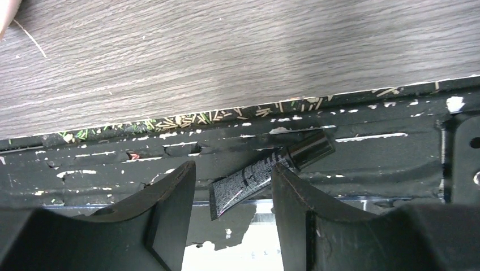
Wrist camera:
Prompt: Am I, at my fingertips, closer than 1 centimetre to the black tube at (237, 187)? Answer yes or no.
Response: No

